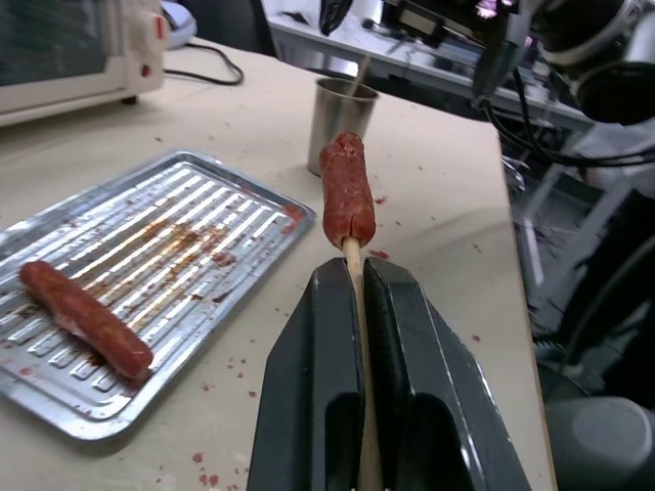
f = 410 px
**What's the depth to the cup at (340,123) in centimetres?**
37.0 cm

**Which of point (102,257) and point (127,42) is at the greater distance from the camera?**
point (127,42)

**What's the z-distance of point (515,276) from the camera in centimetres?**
33.2 cm

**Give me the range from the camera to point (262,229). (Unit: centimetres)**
30.5 cm

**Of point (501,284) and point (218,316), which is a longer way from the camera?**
point (501,284)

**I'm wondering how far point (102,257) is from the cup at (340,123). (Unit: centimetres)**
23.2 cm

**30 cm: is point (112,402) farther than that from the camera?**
no

